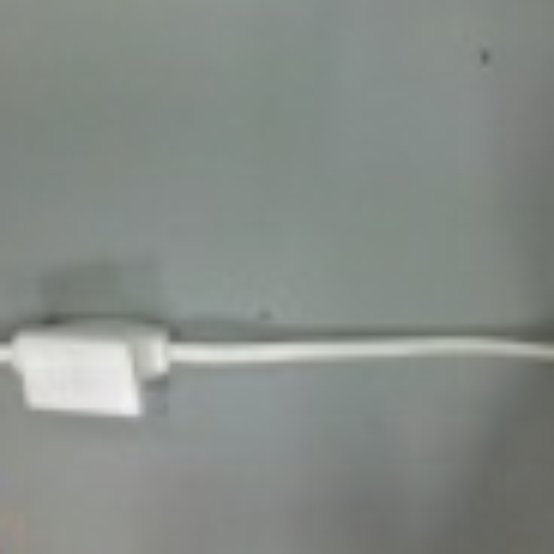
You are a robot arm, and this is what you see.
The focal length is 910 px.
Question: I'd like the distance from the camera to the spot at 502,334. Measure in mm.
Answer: ~341 millimetres

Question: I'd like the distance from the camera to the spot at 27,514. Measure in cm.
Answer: ~38.3 centimetres

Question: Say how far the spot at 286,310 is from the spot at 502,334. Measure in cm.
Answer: ~8.2 centimetres

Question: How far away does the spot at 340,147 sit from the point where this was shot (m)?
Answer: ~0.318 metres

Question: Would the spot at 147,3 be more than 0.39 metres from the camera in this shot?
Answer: nope

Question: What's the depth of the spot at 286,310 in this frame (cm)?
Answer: ~34.2 centimetres

